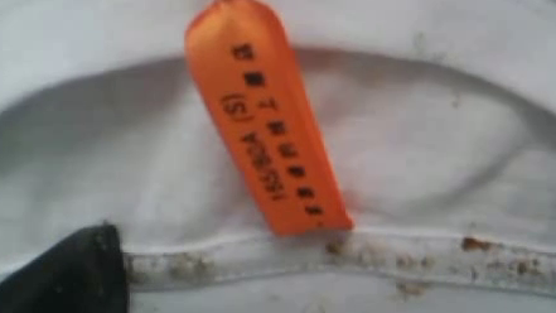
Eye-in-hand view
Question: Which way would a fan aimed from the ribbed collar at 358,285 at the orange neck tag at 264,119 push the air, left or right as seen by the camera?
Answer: Left.

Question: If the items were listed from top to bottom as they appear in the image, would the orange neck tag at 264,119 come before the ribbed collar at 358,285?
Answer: Yes.

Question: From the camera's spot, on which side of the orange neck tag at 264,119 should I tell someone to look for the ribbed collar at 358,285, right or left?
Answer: Right.

